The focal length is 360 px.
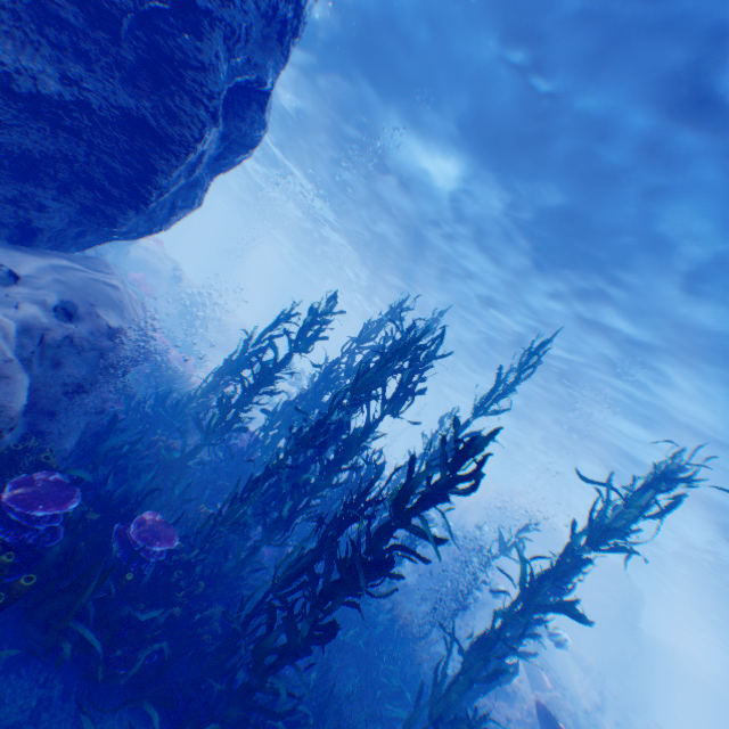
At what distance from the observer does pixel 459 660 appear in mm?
19656

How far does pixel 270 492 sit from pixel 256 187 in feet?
110

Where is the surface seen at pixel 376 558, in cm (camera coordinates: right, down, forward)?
(16, 265, 497)

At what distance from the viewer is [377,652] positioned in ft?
28.0

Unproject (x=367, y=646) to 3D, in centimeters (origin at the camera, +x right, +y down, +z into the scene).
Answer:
(7, 665, 859)

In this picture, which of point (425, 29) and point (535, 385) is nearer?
point (425, 29)

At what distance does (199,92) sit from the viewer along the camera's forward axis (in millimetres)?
5418

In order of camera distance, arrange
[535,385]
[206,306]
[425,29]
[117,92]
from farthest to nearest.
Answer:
1. [206,306]
2. [535,385]
3. [425,29]
4. [117,92]

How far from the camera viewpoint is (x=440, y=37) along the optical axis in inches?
354

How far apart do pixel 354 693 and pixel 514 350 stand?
1714 centimetres

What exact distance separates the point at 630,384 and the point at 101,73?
1782cm

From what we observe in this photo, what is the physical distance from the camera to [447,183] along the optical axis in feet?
43.3

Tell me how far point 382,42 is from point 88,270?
1007 cm

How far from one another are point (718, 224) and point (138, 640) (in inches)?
504

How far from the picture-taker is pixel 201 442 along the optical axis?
24.6 ft

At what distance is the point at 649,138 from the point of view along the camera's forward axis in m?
7.40

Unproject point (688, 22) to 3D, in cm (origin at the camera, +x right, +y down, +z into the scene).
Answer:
(512, -541, 576)

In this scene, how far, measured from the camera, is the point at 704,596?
30562mm

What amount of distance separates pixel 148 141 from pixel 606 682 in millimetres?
38515

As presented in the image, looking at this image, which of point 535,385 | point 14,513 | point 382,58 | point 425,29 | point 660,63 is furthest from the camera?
point 535,385

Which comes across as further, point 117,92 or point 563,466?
point 563,466

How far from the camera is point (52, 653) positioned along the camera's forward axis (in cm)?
439

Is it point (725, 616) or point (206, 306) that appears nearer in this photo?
point (206, 306)
